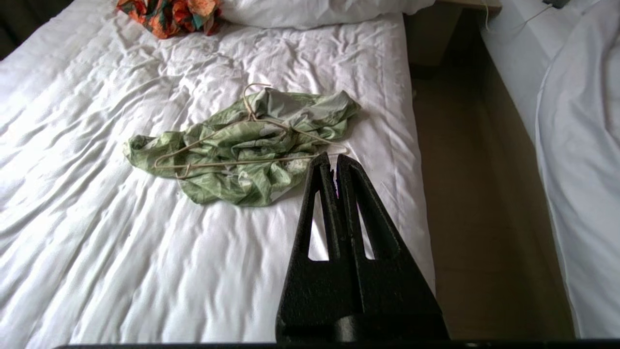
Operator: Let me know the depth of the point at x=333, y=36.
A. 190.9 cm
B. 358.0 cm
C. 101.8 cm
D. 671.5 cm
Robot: C
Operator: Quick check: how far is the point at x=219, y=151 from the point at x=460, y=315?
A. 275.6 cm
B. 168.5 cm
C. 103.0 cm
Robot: C
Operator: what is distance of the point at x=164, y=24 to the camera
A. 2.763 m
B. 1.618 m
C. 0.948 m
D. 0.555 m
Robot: C
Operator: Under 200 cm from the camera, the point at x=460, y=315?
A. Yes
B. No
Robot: A
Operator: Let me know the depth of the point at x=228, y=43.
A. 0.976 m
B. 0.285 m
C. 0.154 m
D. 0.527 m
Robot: A
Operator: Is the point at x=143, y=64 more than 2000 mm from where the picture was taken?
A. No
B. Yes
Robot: A
